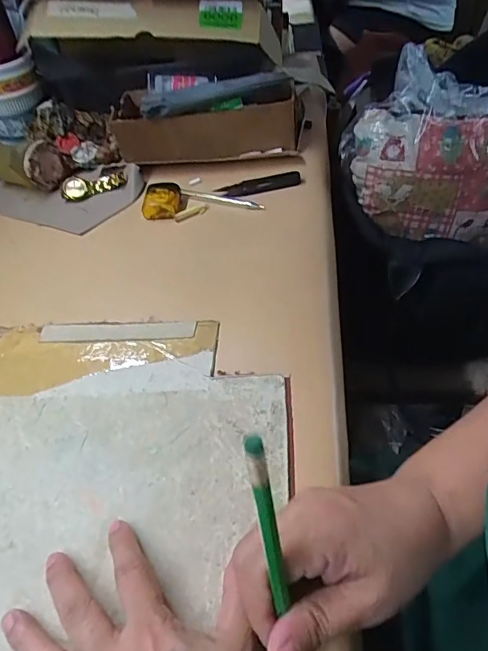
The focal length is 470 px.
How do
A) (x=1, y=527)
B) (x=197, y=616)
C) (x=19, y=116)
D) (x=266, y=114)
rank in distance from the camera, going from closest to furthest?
1. (x=197, y=616)
2. (x=1, y=527)
3. (x=266, y=114)
4. (x=19, y=116)

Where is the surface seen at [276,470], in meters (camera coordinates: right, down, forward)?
(0.021, 0.094, 0.302)

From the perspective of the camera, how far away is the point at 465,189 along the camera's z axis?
52.2cm

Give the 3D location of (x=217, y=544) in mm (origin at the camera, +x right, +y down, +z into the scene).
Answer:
(-15, 130, 276)

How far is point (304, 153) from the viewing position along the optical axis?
22.05 inches

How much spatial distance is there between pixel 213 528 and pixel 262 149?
43.3 centimetres

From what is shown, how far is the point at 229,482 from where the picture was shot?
302 mm

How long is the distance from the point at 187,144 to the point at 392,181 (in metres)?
0.246

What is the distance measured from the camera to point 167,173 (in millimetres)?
574

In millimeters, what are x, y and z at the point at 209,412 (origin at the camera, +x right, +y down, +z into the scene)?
(-25, 63, 337)

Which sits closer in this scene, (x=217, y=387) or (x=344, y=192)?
(x=217, y=387)

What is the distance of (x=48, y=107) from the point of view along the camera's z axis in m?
0.599

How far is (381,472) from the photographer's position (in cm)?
86.3

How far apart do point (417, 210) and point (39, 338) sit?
1.414 feet

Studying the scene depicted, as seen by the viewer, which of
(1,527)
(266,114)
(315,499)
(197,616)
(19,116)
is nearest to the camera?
(315,499)

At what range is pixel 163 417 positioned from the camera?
0.339 m

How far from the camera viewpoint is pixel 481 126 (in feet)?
1.628

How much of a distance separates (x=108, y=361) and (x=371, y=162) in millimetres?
368

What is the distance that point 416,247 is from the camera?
547 millimetres

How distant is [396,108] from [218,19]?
0.231 m

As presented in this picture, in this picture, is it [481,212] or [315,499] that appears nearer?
[315,499]

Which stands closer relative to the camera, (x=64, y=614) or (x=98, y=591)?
(x=64, y=614)

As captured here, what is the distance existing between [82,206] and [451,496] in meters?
0.481
